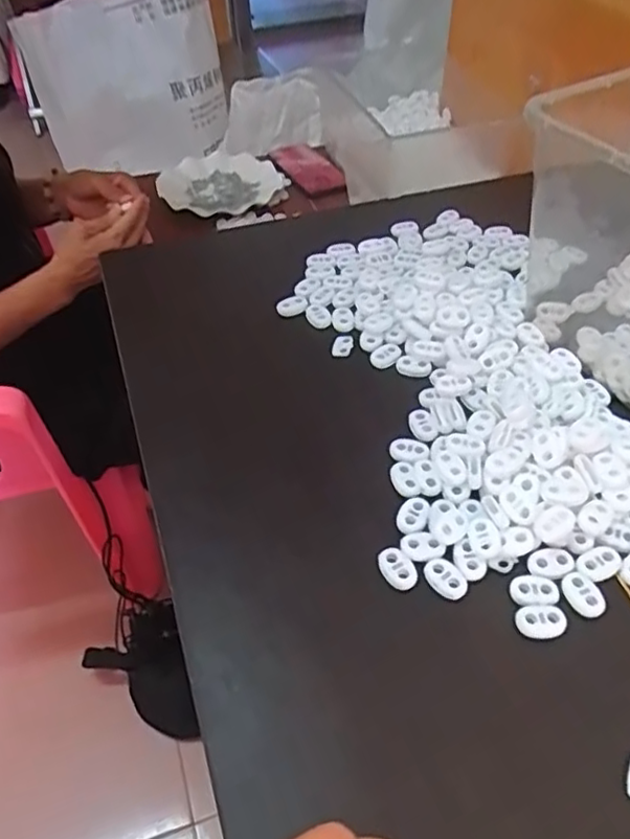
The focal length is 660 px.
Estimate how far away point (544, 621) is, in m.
0.301
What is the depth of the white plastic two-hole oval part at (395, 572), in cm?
32.3
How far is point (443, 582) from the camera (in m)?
0.317
